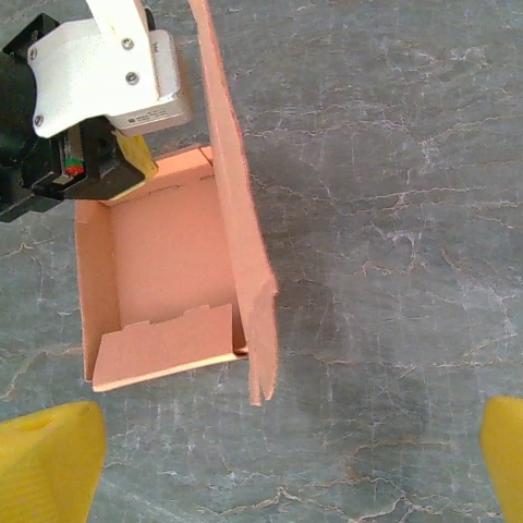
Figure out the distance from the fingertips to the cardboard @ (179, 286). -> about 24.7 cm
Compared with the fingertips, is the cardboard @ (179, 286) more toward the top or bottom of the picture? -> top
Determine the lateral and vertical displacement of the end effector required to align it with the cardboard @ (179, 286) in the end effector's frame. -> left: 8.4 cm; down: 8.9 cm
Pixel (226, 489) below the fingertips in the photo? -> yes
